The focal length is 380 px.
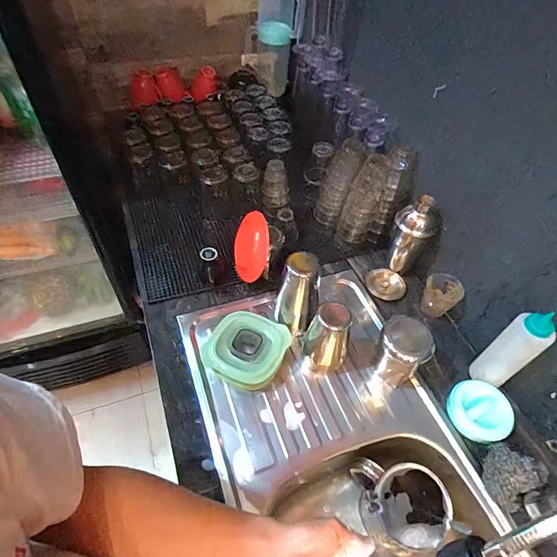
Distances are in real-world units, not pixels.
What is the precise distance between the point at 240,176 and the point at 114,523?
2.358ft

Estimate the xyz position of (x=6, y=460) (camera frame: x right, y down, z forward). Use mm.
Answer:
(-193, 129, 273)

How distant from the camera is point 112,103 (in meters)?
1.267

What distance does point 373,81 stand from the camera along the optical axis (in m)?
0.877

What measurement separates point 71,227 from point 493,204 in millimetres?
1073

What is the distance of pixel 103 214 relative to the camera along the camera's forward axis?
1144 mm

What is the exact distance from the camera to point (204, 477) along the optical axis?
0.591 meters

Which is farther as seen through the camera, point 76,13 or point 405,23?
point 76,13

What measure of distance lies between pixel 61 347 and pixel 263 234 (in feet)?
3.166

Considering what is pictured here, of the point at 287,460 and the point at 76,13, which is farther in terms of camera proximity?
the point at 76,13

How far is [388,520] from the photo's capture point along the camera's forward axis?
577 millimetres

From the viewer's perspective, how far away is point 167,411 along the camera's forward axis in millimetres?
657

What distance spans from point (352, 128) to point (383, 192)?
22.7cm

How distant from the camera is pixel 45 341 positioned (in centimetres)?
132.5

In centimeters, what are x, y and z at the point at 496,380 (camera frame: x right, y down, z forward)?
(39.7, 18.5, 70.1)

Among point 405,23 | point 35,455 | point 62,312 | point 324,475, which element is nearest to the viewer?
point 35,455

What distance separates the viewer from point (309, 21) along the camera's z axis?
1.022 meters

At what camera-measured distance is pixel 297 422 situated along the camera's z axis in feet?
2.150

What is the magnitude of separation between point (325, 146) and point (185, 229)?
410 mm

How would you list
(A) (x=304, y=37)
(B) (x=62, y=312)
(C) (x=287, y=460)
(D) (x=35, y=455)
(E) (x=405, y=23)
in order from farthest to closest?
(B) (x=62, y=312) → (A) (x=304, y=37) → (E) (x=405, y=23) → (C) (x=287, y=460) → (D) (x=35, y=455)

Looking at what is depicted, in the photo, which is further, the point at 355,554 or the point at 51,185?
the point at 51,185

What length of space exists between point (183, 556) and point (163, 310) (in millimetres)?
464

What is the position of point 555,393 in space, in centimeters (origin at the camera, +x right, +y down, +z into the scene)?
(45.7, 19.0, 63.5)
